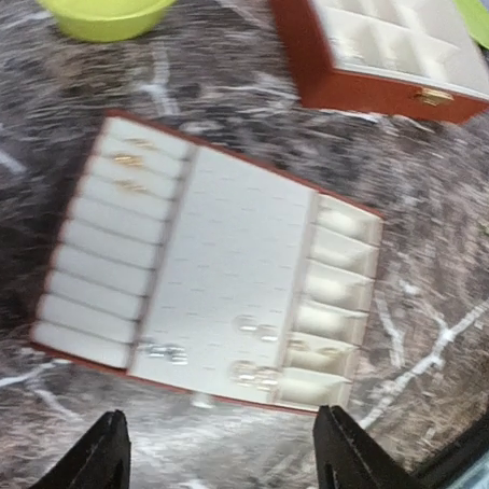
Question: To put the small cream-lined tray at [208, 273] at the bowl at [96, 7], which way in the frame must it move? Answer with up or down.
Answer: up

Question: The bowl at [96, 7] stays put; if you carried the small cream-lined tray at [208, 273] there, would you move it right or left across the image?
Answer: left

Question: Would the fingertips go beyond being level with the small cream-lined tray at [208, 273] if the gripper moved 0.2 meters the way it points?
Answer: yes

